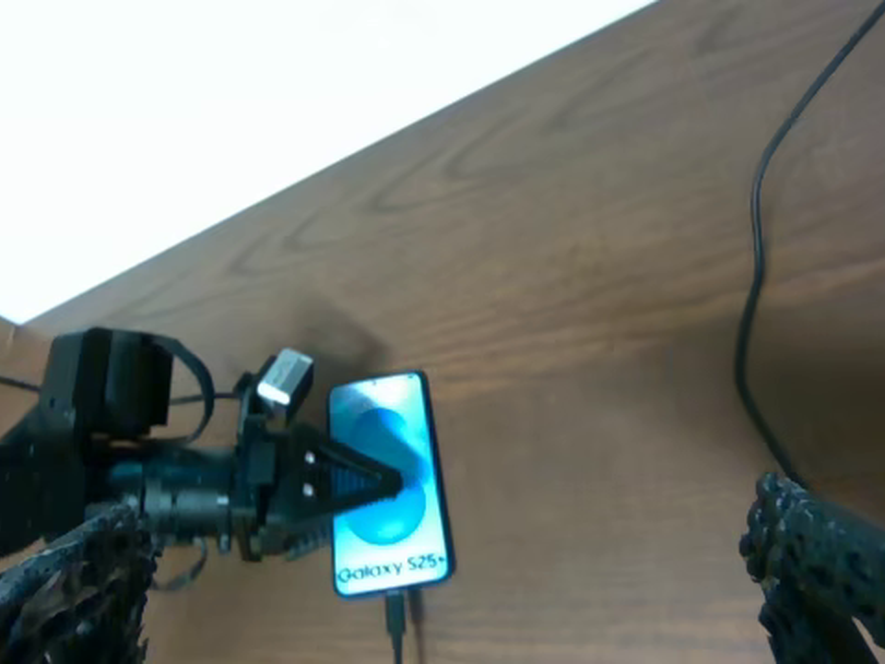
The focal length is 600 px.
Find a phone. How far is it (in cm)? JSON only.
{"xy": [393, 545], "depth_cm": 39.4}
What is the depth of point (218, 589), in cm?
46.8
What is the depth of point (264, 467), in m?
0.36
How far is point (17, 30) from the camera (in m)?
0.57
